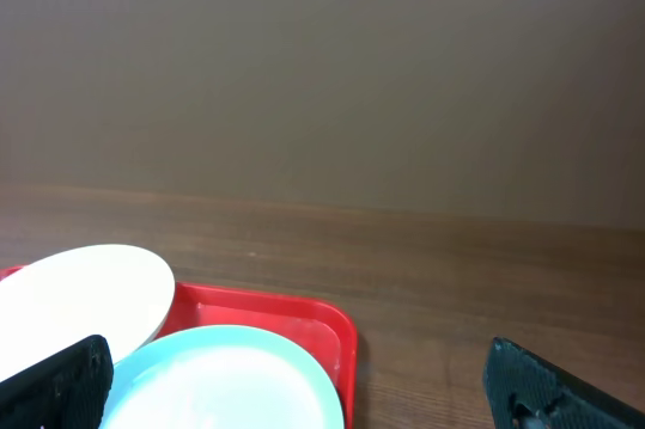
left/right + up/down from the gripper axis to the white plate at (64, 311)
left by 23.6cm and down by 17.9cm
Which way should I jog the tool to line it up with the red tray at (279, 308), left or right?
left
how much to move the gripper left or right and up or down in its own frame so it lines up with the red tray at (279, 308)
left by 2.0cm and down by 17.7cm
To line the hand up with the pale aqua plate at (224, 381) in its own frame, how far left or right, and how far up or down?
left by 6.0cm and down by 18.2cm
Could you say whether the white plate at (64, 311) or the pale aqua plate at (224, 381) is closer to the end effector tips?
the pale aqua plate
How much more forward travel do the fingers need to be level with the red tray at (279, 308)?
about 24.0cm
